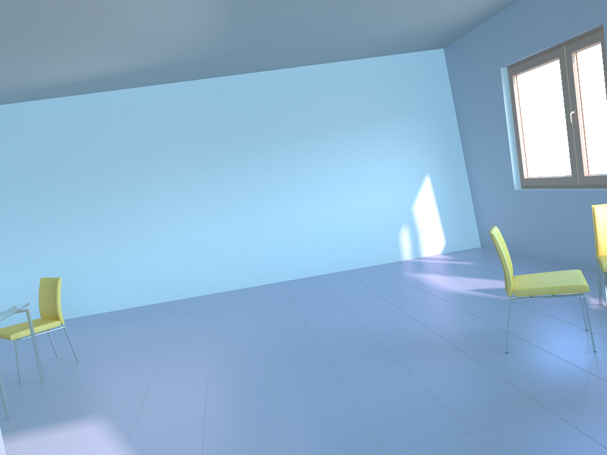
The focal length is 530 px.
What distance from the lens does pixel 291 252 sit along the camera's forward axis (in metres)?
6.25

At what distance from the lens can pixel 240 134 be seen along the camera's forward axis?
6.18 m

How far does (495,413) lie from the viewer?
2382 mm

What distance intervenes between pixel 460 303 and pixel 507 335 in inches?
34.5

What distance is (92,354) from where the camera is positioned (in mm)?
4401

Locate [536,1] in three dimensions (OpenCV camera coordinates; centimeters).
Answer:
(206, -201, 466)

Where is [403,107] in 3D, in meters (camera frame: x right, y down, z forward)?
(1.23, -1.48, 6.46)

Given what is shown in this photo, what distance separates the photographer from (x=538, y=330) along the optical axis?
3.34 m

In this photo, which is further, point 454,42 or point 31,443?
point 454,42

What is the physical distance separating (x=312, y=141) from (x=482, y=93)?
78.0 inches

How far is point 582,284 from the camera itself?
2.86 m

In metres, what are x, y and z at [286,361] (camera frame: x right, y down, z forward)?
(-0.11, 0.89, 3.50)

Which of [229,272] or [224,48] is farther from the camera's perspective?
[229,272]

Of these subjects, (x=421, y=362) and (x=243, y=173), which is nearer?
(x=421, y=362)

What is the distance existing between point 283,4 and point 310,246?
9.81 feet

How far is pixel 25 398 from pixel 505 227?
485cm

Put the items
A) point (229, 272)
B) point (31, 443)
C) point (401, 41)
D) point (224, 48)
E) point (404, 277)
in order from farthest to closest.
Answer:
point (229, 272)
point (401, 41)
point (404, 277)
point (224, 48)
point (31, 443)

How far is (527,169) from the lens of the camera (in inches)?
212

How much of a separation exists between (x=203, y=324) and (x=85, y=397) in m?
1.50

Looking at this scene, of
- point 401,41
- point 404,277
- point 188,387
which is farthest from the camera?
point 401,41

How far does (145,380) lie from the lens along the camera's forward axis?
3.57 meters

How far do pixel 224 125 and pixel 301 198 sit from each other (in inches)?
48.7

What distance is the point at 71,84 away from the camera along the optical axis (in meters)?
5.42
